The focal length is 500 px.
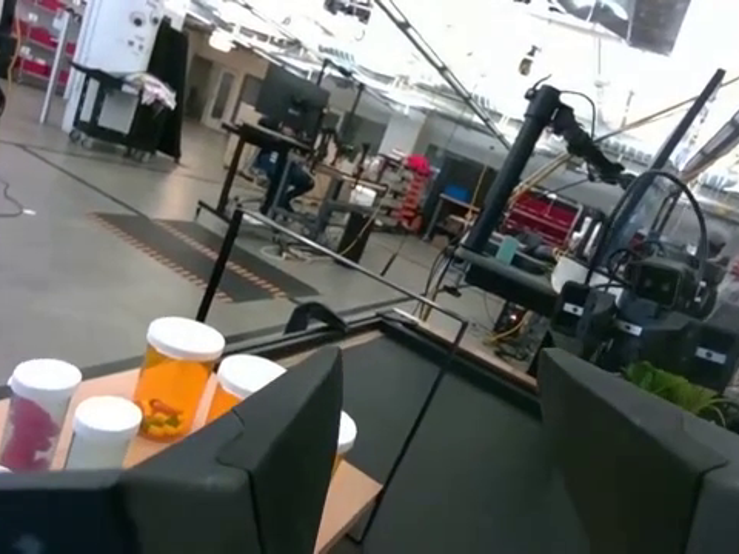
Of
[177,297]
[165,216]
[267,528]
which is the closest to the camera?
[267,528]

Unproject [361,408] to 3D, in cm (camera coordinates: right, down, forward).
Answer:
(-0.7, 11.4, 43.4)

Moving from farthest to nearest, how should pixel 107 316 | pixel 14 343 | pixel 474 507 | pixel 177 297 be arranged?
pixel 177 297
pixel 107 316
pixel 14 343
pixel 474 507

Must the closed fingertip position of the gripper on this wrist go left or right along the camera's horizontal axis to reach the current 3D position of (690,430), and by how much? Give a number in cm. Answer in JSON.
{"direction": "right", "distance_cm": 2.8}

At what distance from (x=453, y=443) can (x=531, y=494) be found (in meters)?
0.075

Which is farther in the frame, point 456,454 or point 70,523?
point 456,454

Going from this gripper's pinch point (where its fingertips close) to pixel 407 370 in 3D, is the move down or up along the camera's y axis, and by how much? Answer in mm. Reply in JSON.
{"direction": "down", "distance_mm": 78}

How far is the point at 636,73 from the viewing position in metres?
3.467

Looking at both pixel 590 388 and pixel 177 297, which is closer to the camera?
pixel 590 388

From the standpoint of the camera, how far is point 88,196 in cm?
291.5

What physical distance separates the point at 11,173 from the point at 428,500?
3.260 metres

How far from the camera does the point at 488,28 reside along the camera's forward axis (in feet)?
12.161

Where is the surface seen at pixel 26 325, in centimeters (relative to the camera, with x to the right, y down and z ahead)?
(-114.5, 16.3, 172.1)

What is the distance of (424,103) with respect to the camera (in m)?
4.009

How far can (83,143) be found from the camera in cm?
377.9

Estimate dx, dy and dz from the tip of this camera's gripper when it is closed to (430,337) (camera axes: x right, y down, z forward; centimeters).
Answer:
(6.1, 5.6, 51.2)

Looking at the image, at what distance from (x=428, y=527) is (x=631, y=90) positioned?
3.994 metres

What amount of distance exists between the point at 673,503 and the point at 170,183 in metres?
3.822

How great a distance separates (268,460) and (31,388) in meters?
0.241

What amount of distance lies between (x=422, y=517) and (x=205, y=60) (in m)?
4.465

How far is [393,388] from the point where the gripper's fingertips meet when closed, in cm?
38.4

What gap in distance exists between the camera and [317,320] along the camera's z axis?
0.576 m

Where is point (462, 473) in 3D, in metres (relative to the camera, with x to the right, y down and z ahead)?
(0.075, 0.158, 0.395)

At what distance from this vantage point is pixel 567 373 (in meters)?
0.089

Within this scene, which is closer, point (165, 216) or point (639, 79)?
point (165, 216)

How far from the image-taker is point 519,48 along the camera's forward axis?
3.679 metres

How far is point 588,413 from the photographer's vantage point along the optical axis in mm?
81
